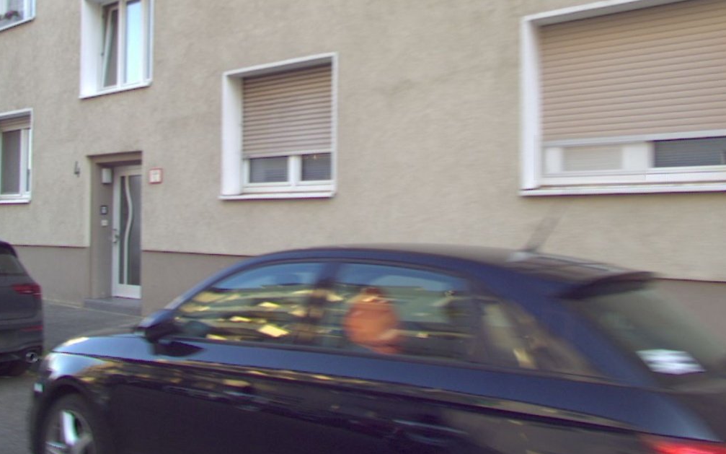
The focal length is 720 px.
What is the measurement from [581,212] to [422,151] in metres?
1.66

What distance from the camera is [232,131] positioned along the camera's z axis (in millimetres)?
8940

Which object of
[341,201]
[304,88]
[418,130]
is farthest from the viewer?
[304,88]

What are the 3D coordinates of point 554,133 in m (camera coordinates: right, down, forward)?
(1.75, -0.84, 6.83)

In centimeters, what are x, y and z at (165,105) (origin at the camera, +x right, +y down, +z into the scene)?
(-271, -161, 957)

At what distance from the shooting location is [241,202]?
28.4 feet

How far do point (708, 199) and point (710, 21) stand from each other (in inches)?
56.6

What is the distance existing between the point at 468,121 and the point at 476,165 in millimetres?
427

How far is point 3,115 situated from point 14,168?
3.38 feet

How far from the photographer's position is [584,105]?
666cm

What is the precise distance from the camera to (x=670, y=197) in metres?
6.00

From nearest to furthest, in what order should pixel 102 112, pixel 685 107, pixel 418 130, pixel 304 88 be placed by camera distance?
pixel 685 107 → pixel 418 130 → pixel 304 88 → pixel 102 112

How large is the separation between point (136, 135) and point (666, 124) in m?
6.81

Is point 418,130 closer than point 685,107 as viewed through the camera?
No

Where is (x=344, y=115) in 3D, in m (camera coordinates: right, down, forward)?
(-0.21, -1.18, 7.82)

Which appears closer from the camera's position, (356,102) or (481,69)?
(481,69)

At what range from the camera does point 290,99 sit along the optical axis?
28.4 feet

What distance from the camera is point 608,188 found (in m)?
6.57

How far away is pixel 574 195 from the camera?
639 cm

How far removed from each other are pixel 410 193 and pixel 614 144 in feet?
6.35

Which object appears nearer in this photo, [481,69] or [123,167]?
[481,69]

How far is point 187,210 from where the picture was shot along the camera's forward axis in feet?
30.5

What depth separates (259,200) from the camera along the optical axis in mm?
8520
